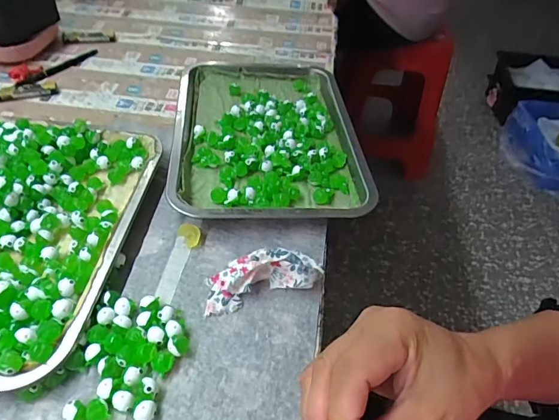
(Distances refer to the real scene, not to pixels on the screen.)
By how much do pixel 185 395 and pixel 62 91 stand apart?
0.442m

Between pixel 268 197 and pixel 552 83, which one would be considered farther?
pixel 552 83

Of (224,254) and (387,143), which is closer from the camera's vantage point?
(224,254)

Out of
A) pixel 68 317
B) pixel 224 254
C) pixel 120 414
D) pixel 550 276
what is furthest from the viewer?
pixel 550 276

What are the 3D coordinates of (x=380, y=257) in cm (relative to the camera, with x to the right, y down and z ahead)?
(28.0, 13.2, 122.0)

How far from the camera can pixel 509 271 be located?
120.2cm

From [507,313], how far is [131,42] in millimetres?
1071

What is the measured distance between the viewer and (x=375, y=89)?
123.5cm

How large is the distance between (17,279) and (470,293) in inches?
42.94

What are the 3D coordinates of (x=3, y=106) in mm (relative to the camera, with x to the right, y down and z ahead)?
(-349, -130, 536)

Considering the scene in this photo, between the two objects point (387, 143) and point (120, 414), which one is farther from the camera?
point (387, 143)

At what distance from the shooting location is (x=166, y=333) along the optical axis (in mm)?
336

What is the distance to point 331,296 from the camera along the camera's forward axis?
114.3 cm

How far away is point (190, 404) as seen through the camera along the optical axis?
0.309 m

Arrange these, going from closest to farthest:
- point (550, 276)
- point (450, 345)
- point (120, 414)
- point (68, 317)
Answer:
point (450, 345)
point (120, 414)
point (68, 317)
point (550, 276)

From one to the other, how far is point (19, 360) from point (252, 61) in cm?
46.7

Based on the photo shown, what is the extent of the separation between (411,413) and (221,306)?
17.5 cm

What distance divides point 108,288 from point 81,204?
10.3cm

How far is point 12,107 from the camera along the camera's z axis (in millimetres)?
535

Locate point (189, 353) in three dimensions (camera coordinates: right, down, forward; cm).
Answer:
(-7.0, 11.1, 33.4)

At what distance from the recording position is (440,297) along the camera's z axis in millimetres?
1151

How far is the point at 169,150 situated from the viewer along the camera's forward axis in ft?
1.602

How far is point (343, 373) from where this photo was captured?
222 mm
